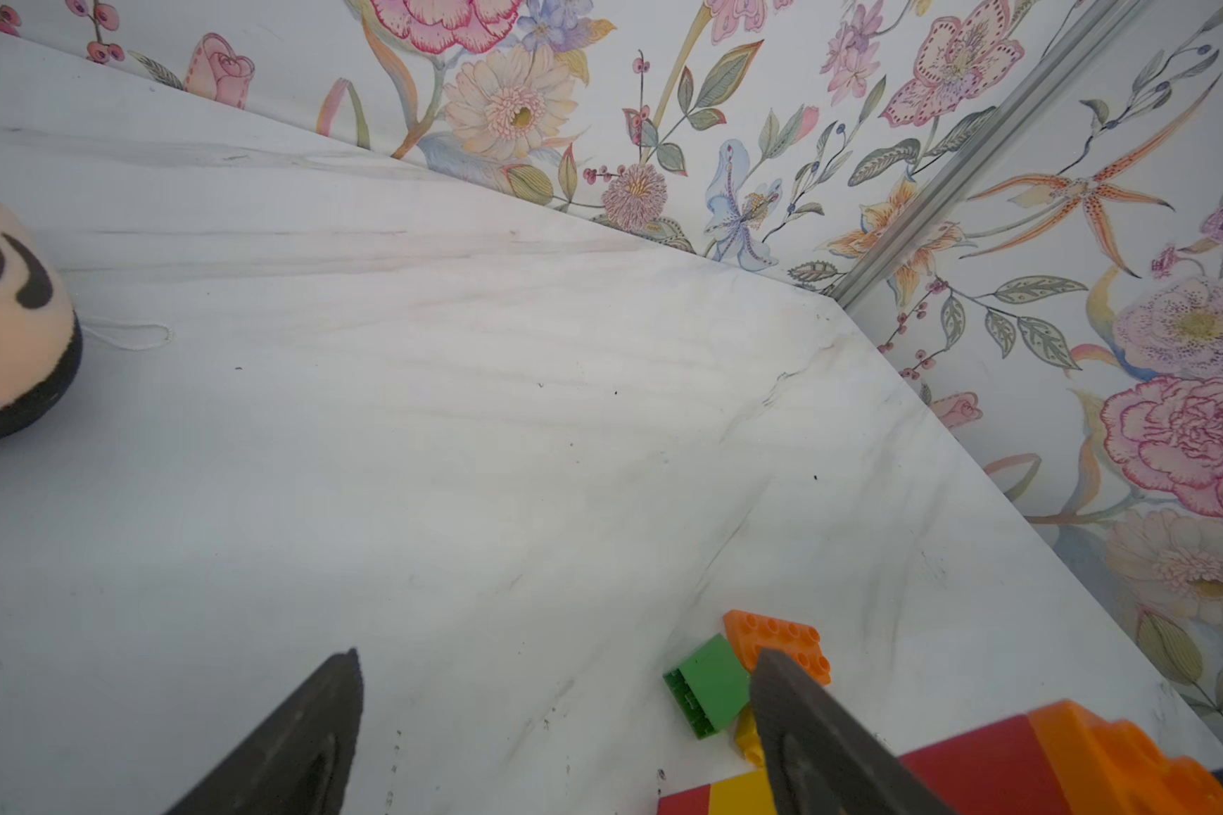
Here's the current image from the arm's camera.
### What gripper opening do I need for the green brick located at 708,681? No need to be exact. Say it as you would aloud.
Four centimetres.

### Quick one: depth of the green brick located at 708,681? No need to be exact. Say it as you would aloud.
Twenty-four centimetres.

